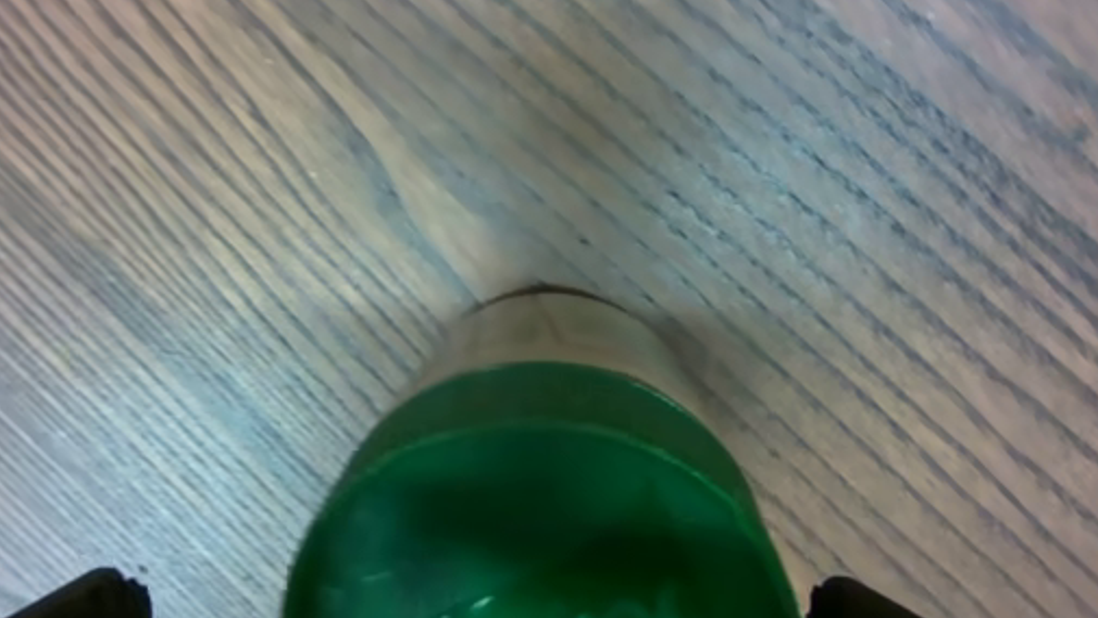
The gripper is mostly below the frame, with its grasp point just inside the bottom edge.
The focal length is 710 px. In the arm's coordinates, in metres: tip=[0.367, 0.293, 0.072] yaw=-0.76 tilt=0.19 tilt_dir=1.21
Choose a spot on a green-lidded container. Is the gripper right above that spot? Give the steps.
Green-lidded container: at (540, 562)
Where the gripper would land: (488, 610)
Gap right in the image ≈ 0.007 m
Gap up in the image ≈ 0.015 m
Image right, in the arm's axes = (cos(yaw), sin(yaw)) = (cos(-0.76), sin(-0.76)) = (0.725, -0.689)
Image up, in the arm's axes = (-sin(yaw), cos(yaw)) = (0.689, 0.725)
Move = gap right × image right + gap up × image up = 0.007 × (0.725, -0.689) + 0.015 × (0.689, 0.725) = (0.015, 0.006) m
Goal = tip + move = (0.367, 0.293) + (0.015, 0.006) = (0.382, 0.299) m
Length of the move = √(0.015² + 0.006²) = 0.016 m
Lined up (within 0.02 m)? 0.016 < 0.02, so yes
